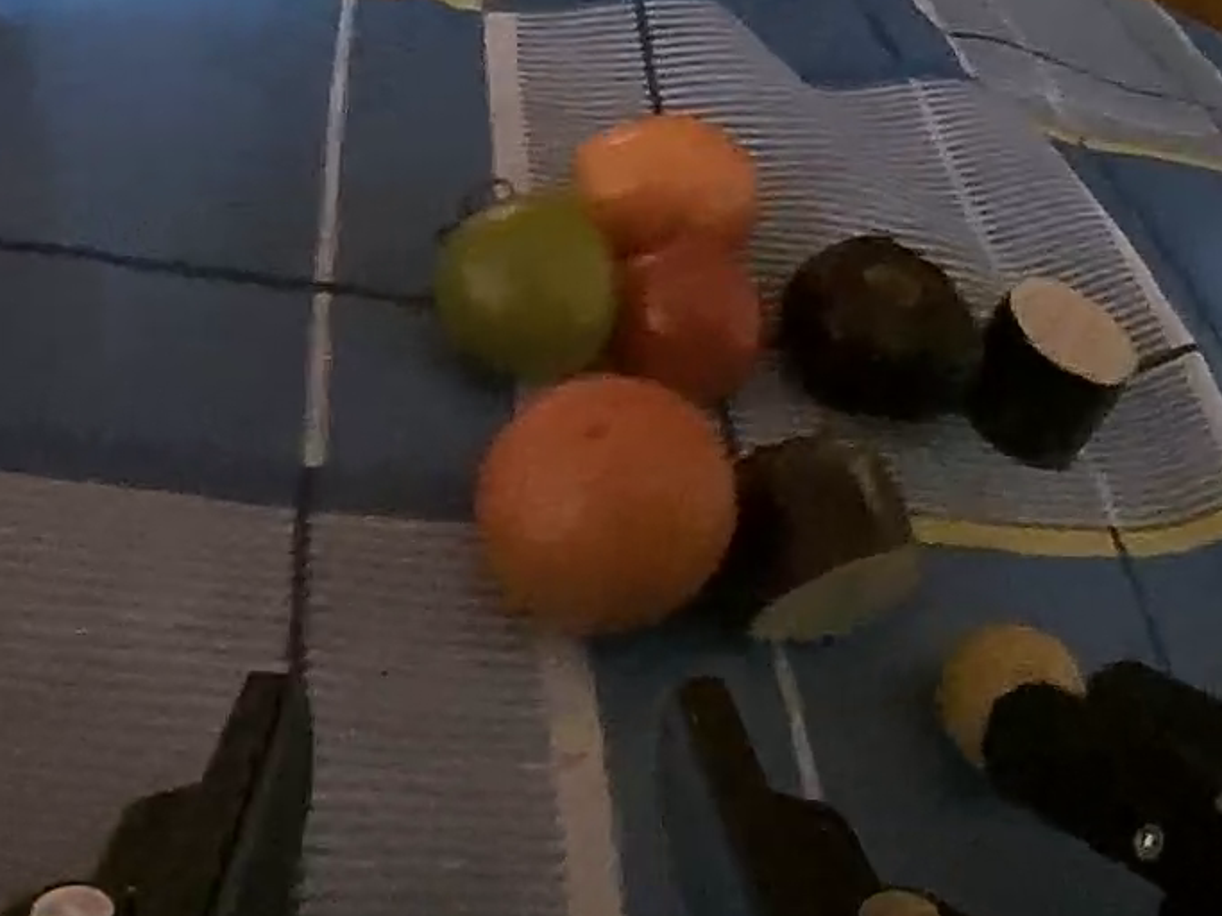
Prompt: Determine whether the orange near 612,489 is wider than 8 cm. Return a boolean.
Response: false

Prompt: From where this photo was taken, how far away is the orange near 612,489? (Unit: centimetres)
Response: 15.4 cm, roughly.

